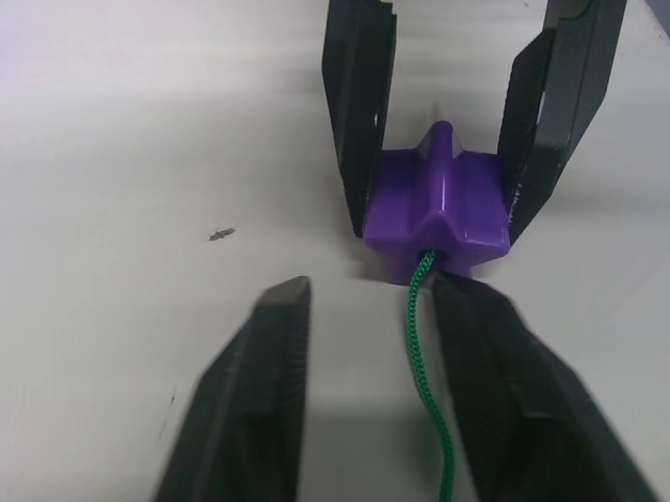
farther one between the surface at (x=282, y=340) and the surface at (x=372, y=397):
The surface at (x=372, y=397).
the surface at (x=372, y=397) to the surface at (x=282, y=340) straight line:
34 mm.
distance from camera to the surface at (x=418, y=447):
88 mm.
viewer distance to the surface at (x=150, y=316):
107 mm.
3D dist the surface at (x=515, y=164) to the surface at (x=292, y=320):
59 mm.
